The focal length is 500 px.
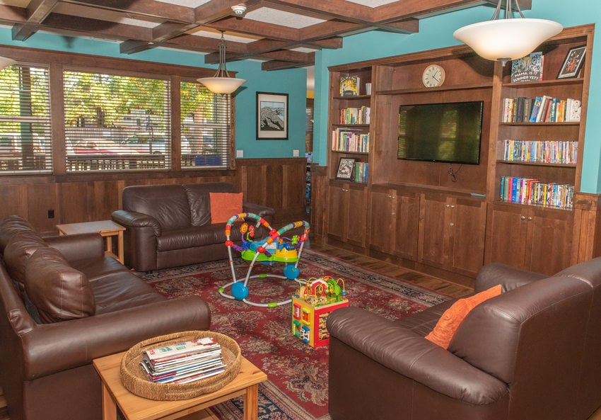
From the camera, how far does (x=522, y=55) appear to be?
290 centimetres

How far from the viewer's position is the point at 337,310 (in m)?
2.58

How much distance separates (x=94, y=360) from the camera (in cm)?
223

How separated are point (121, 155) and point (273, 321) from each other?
4017 millimetres

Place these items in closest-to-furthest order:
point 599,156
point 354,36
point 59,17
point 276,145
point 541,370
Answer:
point 541,370
point 599,156
point 59,17
point 354,36
point 276,145

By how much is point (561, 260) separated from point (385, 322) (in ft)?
8.59

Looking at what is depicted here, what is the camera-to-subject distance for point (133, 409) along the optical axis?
1.85 metres

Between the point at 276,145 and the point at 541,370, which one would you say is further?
the point at 276,145

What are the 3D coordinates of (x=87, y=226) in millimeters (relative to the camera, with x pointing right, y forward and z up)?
(-2309, 5367, -184)

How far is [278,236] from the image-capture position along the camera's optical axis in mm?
4547

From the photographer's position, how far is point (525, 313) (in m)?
1.89

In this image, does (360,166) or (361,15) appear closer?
(361,15)

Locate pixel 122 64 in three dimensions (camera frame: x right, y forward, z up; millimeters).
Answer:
(-2413, 6723, 1967)

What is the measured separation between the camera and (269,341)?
366 cm

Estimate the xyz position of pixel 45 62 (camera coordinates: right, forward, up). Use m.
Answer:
(-3.17, 6.16, 1.83)

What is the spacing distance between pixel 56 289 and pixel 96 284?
1.30m

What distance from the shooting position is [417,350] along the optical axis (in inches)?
82.8

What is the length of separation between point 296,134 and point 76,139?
366cm

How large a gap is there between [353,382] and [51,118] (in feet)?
18.1

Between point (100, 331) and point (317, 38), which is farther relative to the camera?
point (317, 38)

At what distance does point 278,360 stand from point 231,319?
81 centimetres

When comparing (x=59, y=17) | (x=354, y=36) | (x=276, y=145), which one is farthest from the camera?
(x=276, y=145)

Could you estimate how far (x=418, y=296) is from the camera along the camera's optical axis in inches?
186
